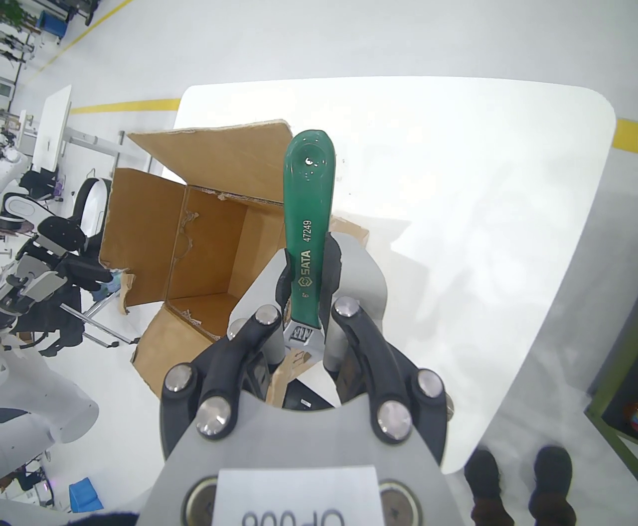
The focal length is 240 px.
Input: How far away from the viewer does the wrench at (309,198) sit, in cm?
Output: 10.0 cm
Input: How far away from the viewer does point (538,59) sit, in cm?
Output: 71.6 cm
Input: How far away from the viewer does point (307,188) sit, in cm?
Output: 9.7 cm
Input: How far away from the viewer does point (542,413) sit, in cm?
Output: 70.3 cm
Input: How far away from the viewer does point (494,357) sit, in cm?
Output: 31.4 cm
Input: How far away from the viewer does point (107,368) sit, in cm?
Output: 217.6 cm
